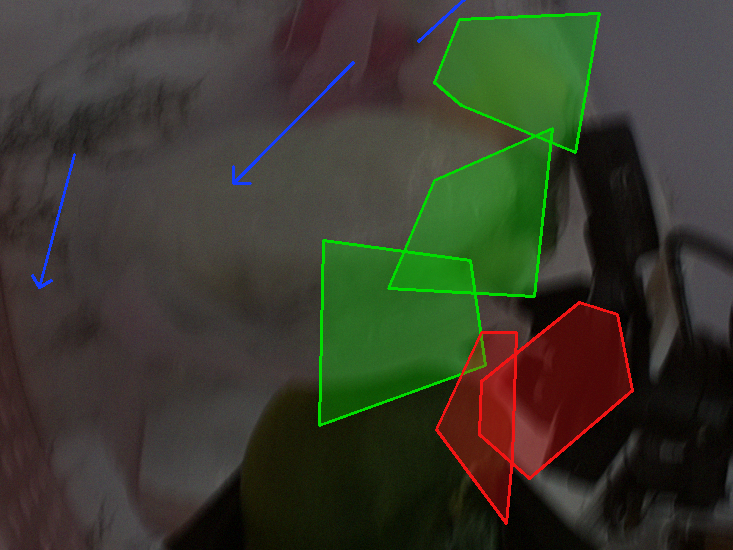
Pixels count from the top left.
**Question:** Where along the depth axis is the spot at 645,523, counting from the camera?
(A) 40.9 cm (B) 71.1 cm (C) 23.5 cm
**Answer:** A

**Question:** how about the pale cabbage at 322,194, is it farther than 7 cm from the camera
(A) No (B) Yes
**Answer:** B

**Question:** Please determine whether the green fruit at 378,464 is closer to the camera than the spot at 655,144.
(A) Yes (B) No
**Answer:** A

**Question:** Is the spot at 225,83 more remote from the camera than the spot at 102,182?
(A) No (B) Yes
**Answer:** B

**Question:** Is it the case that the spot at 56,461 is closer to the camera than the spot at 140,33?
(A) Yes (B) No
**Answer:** A

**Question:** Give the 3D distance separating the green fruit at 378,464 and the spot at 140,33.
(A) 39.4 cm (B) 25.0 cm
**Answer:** B

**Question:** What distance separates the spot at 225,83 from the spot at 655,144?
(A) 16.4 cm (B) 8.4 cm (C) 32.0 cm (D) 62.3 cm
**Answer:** D

